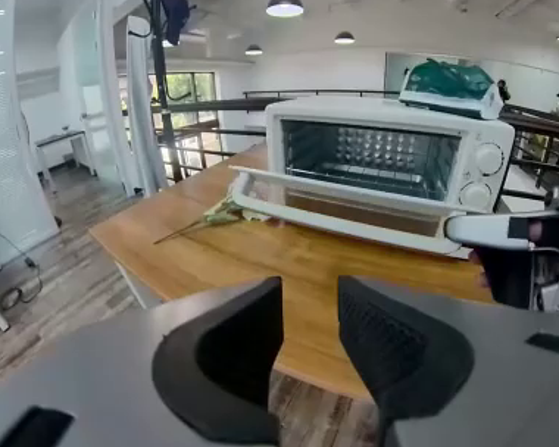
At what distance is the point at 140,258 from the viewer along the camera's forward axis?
446mm

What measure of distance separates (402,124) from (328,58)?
246.73 inches

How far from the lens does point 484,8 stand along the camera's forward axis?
6.979ft

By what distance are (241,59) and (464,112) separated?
21.575 ft

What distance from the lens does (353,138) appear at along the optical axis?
21.20 inches

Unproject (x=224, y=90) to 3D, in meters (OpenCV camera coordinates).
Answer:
(-1.890, -4.140, 6.185)

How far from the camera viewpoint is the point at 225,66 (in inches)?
222.56

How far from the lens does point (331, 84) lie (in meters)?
5.210

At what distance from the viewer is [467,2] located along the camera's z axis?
223.7cm

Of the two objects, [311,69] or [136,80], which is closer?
[136,80]

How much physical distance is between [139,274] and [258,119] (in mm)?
7511

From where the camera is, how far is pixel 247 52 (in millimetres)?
4893

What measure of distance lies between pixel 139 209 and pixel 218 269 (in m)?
0.378

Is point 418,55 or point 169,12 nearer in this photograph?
point 169,12

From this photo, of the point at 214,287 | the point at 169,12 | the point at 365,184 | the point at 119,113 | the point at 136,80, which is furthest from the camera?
the point at 119,113

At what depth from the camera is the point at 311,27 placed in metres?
4.284

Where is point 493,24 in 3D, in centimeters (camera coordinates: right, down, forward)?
(488.0, -430.8, 227.3)

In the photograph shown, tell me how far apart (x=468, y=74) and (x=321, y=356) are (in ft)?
1.562

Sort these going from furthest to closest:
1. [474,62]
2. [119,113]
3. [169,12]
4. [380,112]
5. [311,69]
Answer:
1. [311,69]
2. [474,62]
3. [119,113]
4. [169,12]
5. [380,112]

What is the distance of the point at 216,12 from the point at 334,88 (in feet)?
12.068

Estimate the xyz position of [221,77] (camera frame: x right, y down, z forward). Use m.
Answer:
(-1.983, -4.486, 5.938)

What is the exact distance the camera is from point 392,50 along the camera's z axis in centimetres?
388.9

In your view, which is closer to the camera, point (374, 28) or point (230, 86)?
point (374, 28)
